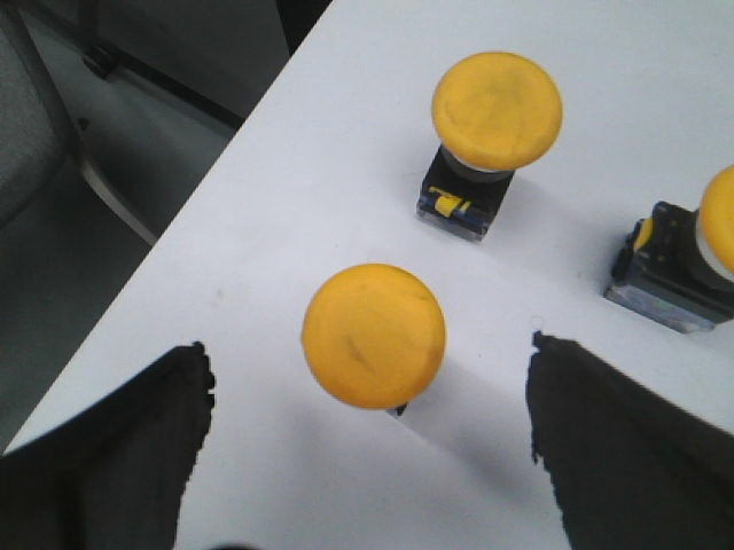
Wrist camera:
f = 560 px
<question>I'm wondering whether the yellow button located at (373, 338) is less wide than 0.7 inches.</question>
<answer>no</answer>
